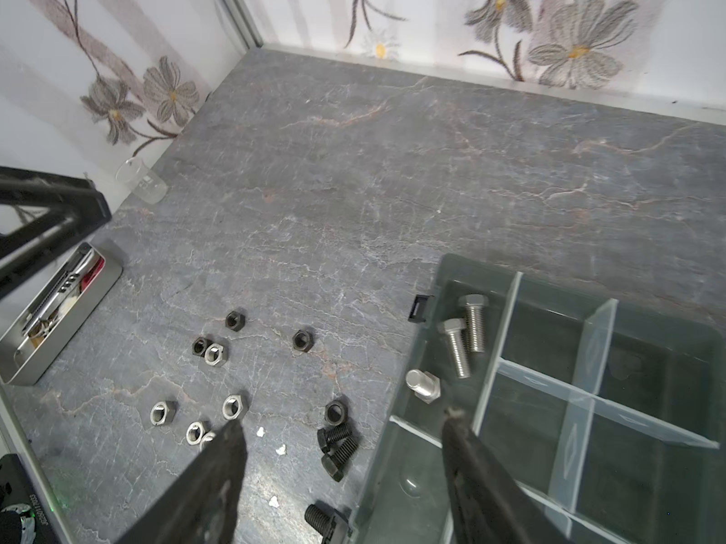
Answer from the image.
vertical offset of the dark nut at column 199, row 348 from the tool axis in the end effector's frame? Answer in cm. 16.7 cm down
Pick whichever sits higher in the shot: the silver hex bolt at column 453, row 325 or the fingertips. the silver hex bolt at column 453, row 325
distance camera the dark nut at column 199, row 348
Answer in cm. 37.7 cm
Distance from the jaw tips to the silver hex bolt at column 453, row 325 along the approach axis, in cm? 16.7 cm
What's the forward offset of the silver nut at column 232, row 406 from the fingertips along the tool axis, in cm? 17.4 cm
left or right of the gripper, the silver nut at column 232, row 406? left
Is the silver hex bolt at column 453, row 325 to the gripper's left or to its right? right
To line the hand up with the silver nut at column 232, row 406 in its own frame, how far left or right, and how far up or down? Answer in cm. 11.7 cm to the left, 19.5 cm down
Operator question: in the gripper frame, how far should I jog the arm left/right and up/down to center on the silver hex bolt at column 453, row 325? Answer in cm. 10.5 cm to the right, 8.5 cm down
